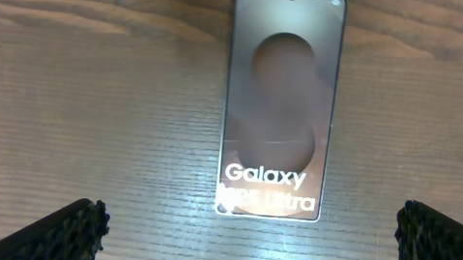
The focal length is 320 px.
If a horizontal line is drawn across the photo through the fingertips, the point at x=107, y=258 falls below it.
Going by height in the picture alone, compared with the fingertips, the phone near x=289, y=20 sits higher.
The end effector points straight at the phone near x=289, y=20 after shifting 2.6 cm to the right and 3.2 cm up.
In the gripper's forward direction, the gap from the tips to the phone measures 14.6 cm.
